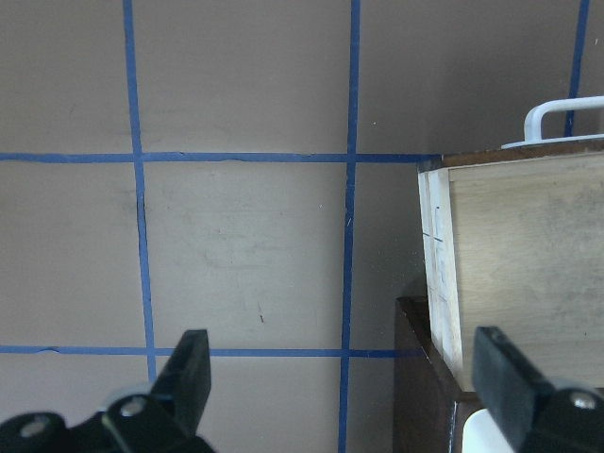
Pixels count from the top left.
For the fingers to line up with the drawer at x=510, y=265, the hand should shift 16.2 cm to the right.
Seen from the camera, the drawer at x=510, y=265 lies at a depth of 39.4 cm.
